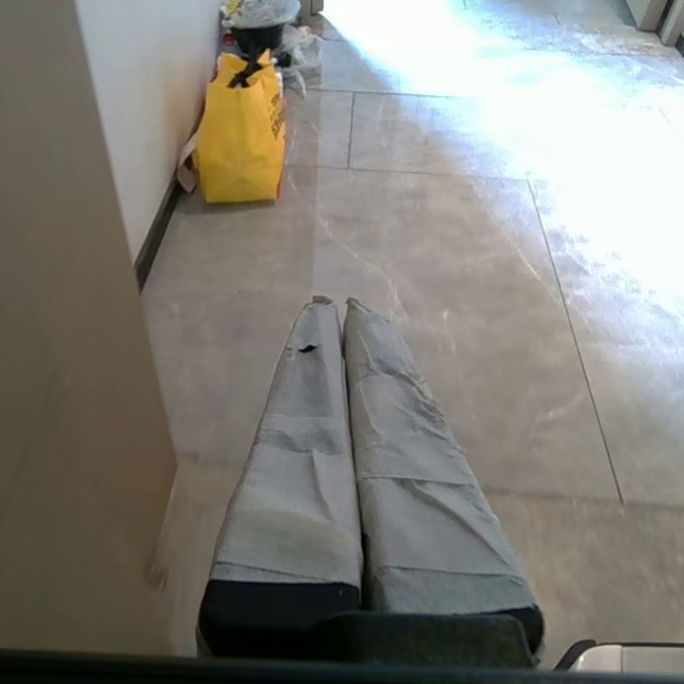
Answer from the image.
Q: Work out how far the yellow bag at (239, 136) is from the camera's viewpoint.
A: 121.6 cm.
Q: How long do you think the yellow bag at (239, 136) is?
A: Somewhere around 30.3 cm.
